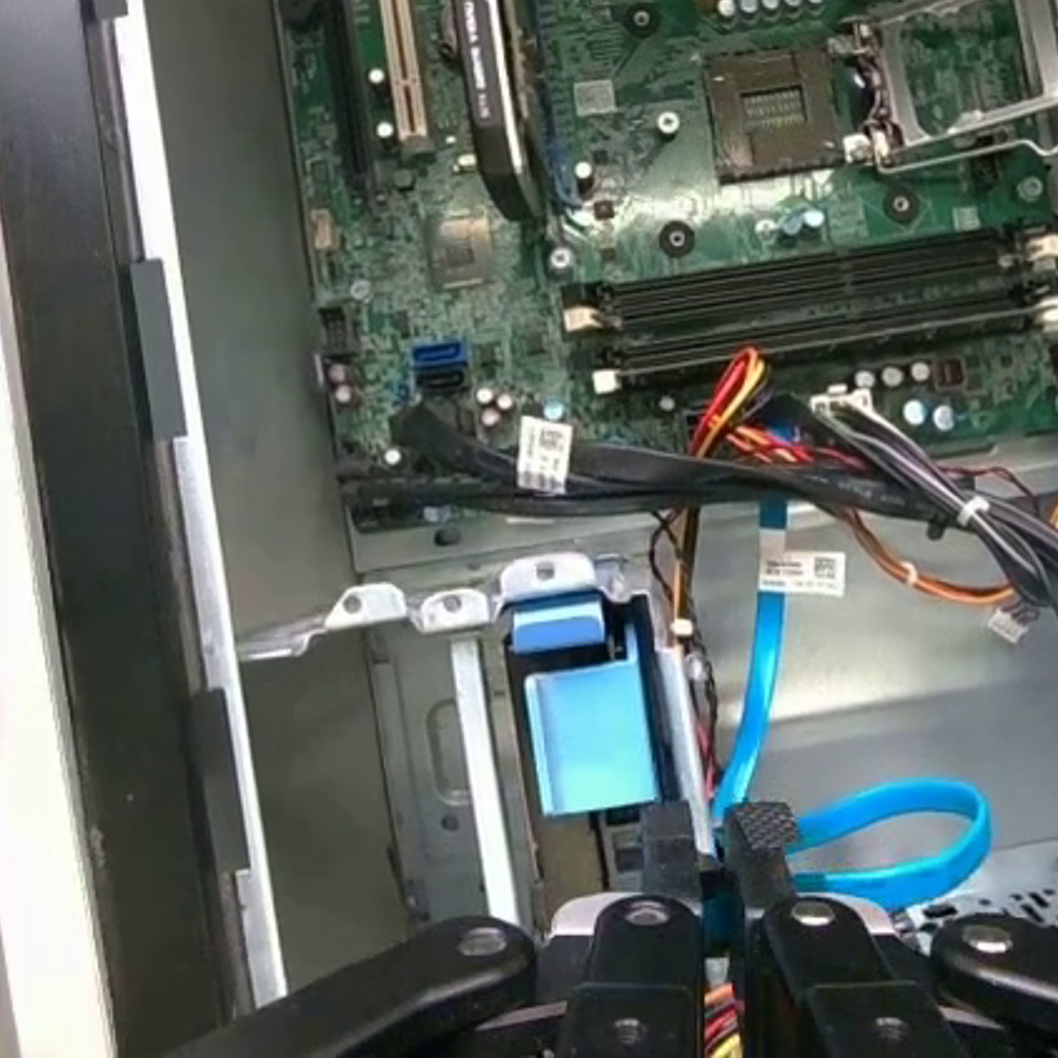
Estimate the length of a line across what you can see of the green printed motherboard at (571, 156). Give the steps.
True size ≈ 23.8 cm
Opposite edges: (299, 163), (1038, 144)
Apparent size = √((1038 - 299)² + (163 - 144)²) = 739 px
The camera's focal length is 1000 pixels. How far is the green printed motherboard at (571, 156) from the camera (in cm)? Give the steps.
Depth = focal length × true size / apparent size = 1000 × 23.8 / 739 = 32.2 cm
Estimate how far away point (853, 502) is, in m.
0.270
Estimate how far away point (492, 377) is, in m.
0.325
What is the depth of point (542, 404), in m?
0.325
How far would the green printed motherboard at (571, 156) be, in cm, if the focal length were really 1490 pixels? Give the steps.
Depth = focal length × true size / apparent size = 1490 × 23.8 / 739 = 48.0 cm
